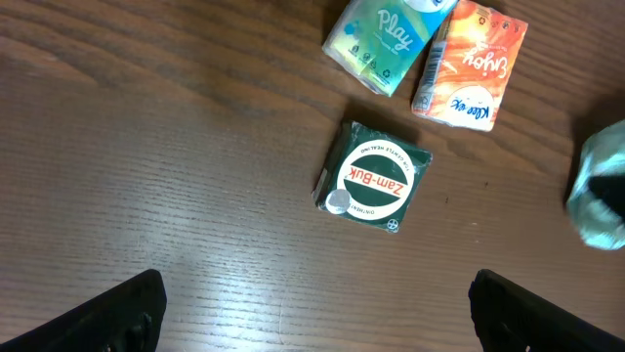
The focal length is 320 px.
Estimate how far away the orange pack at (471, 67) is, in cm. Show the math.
True size ≈ 5.4 cm
Opposite edges: (430, 53), (507, 80)
Apparent size = sqrt((507 - 430)^2 + (80 - 53)^2) = 82 px
Distance from the camera = focal length * true size / apparent size = 320 * 5.4 / 82 = 21.1 cm
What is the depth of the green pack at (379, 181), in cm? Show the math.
True size ≈ 6.4 cm
Opposite edges: (326, 159), (412, 196)
Apparent size = sqrt((412 - 326)^2 + (196 - 159)^2) = 94 px
Distance from the camera = focal length * true size / apparent size = 320 * 6.4 / 94 = 21.8 cm
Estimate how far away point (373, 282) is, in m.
0.261
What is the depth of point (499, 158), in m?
0.261
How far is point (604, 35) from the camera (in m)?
0.256
